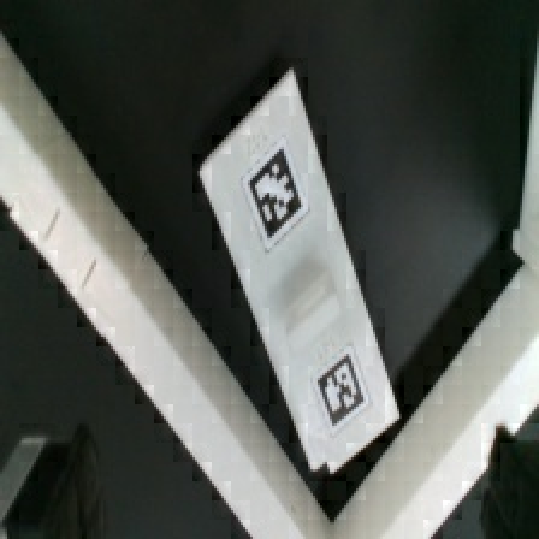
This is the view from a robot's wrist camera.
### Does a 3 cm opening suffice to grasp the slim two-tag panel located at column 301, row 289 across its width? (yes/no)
no

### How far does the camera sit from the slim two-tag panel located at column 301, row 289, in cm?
19.9 cm

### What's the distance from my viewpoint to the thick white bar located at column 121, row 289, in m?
0.179 m

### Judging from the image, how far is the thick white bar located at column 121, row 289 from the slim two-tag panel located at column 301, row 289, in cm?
8.9 cm

